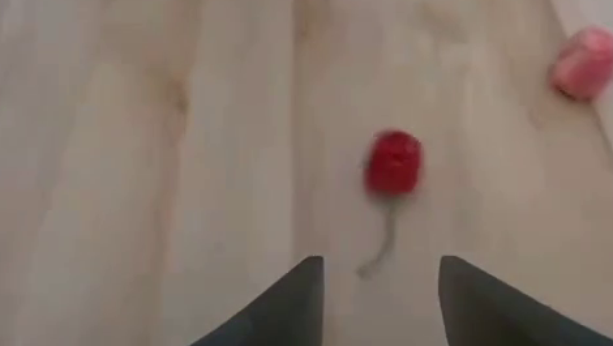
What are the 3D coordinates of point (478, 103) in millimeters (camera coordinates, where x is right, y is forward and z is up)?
(77, 185, 31)

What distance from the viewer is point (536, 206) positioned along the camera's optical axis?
15.8 cm

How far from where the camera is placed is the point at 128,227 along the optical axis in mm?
162

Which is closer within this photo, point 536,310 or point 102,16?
point 536,310

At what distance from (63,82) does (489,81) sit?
7.56 inches

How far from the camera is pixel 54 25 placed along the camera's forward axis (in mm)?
219

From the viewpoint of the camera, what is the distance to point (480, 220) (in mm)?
156

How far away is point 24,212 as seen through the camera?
167mm

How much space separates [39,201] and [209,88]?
0.262 feet

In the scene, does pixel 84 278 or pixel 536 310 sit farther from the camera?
pixel 84 278

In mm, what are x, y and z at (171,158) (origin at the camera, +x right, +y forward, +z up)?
(-54, 177, 5)

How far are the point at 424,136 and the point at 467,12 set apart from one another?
8.4 cm

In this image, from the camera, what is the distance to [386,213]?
0.523 feet

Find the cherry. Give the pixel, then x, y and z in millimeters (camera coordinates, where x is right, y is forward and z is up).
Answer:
(393, 163), at (32, 153, 3)

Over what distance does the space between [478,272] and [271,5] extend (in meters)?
0.177

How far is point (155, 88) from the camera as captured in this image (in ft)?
0.643

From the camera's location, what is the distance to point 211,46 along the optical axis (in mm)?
208

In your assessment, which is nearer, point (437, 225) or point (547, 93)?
point (437, 225)
